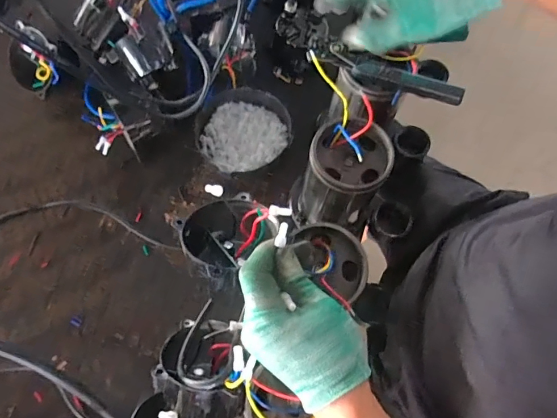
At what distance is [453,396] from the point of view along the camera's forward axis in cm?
33.8

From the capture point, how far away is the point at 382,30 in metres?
0.35

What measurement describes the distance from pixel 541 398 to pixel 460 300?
0.12m

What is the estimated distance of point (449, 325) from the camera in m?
0.37

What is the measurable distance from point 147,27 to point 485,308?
1.949ft

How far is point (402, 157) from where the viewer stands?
636 mm

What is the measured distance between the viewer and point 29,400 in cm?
51.7

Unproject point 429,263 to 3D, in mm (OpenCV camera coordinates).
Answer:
(170, 62, 471)

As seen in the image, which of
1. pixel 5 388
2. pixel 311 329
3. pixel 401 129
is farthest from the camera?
pixel 401 129

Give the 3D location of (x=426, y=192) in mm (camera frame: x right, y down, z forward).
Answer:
(215, -24, 606)

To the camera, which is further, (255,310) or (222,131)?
(222,131)

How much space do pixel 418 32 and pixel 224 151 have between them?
1.182ft

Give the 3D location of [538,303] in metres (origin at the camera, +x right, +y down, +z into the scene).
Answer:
(0.172, 0.063, 0.280)

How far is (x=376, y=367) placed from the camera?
491 mm

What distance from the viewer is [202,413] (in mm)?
409

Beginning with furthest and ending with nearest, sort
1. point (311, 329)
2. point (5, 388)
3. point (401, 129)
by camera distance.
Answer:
1. point (401, 129)
2. point (5, 388)
3. point (311, 329)

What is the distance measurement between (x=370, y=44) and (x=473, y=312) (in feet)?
0.80

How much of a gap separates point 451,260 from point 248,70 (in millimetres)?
452

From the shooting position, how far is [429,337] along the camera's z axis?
0.39m

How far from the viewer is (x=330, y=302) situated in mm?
331

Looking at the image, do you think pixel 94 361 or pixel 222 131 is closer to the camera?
pixel 94 361

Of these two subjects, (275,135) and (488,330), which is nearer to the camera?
(488,330)

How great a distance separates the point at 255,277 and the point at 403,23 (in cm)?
23.9
